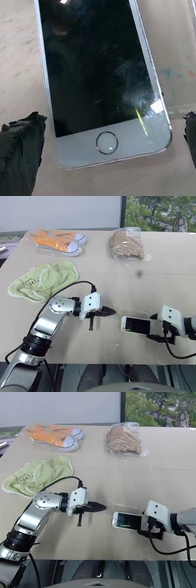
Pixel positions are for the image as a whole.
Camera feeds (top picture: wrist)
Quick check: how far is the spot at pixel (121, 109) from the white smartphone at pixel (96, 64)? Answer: ~1.0 in.
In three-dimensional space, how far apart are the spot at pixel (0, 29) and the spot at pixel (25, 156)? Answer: ~3.6 in.
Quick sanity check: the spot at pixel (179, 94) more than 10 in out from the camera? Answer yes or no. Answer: No.
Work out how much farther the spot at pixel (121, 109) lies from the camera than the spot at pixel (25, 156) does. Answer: ~0.9 in.
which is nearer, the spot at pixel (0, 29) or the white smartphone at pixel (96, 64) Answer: The white smartphone at pixel (96, 64).
